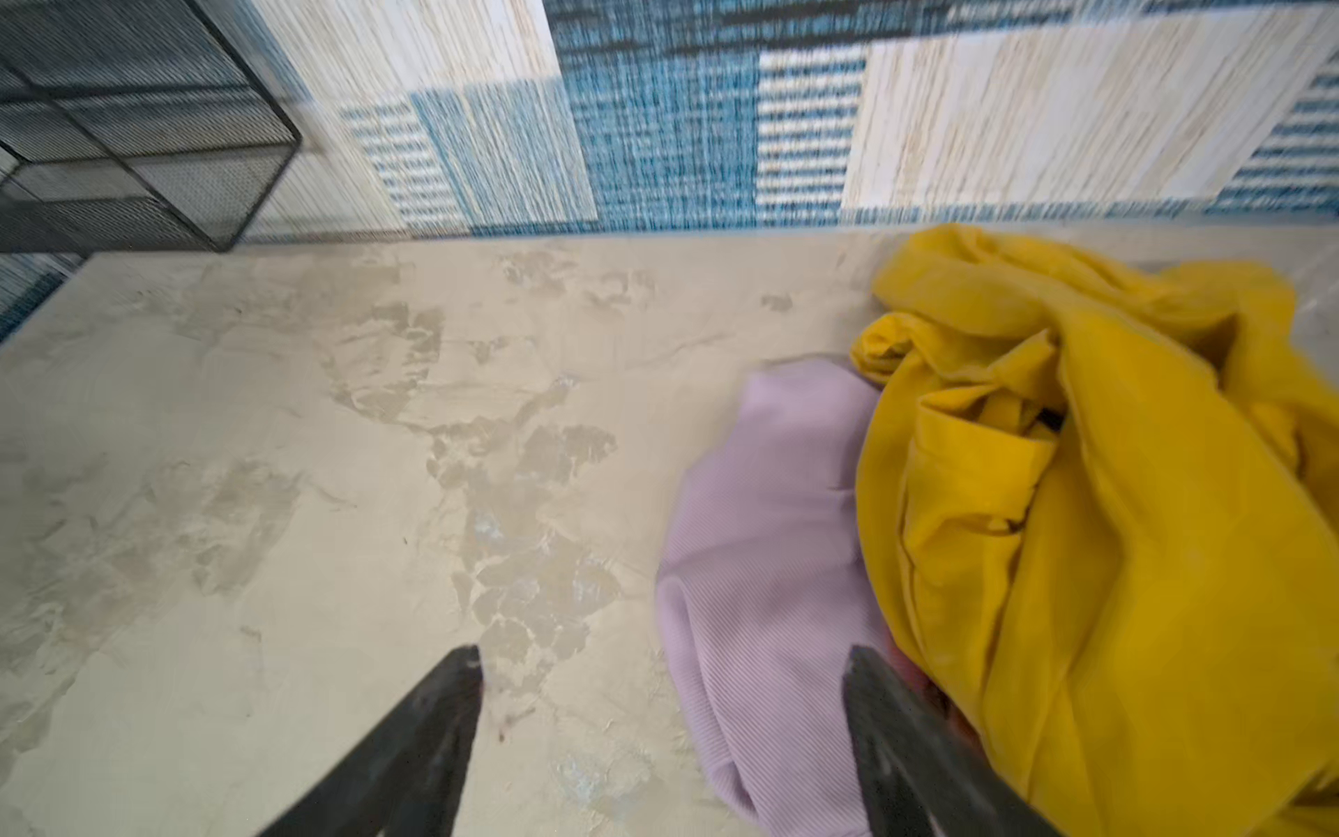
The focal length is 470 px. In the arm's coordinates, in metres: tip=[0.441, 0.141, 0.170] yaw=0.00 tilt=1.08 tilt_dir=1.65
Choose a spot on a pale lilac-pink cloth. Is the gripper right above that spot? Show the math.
Pale lilac-pink cloth: at (769, 570)
Going straight down, the gripper lands at: (706, 727)
Error right in the image ≈ 0.036 m
Error up in the image ≈ 0.058 m
Image right, in the arm's axes = (cos(yaw), sin(yaw)) = (cos(0.00), sin(0.00)) = (1.000, 0.000)
Image up, in the arm's axes = (-sin(yaw), cos(yaw)) = (0.000, 1.000)
Move = error right × image right + error up × image up = 0.036 × (1.000, 0.000) + 0.058 × (0.000, 1.000) = (0.036, 0.058) m
New position = tip + move = (0.441, 0.141) + (0.036, 0.058) = (0.477, 0.199) m
Length of the move = √(0.036² + 0.058²) = 0.068 m
Lined up (within 0.02 m)? 0.068 ≥ 0.02, so no
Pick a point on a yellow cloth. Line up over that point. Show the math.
Yellow cloth: at (1104, 568)
Going straight down, the gripper lands at: (706, 727)
Error right in the image ≈ 0.118 m
Error up in the image ≈ 0.027 m
Image right, in the arm's axes = (cos(yaw), sin(yaw)) = (cos(0.00), sin(0.00)) = (1.000, 0.000)
Image up, in the arm's axes = (-sin(yaw), cos(yaw)) = (0.000, 1.000)
Move = error right × image right + error up × image up = 0.118 × (1.000, 0.000) + 0.027 × (0.000, 1.000) = (0.118, 0.027) m
New position = tip + move = (0.441, 0.141) + (0.118, 0.027) = (0.559, 0.168) m
Length of the move = √(0.118² + 0.027²) = 0.121 m
Lined up before the move (within 0.02 m)? 0.121 ≥ 0.02, so no
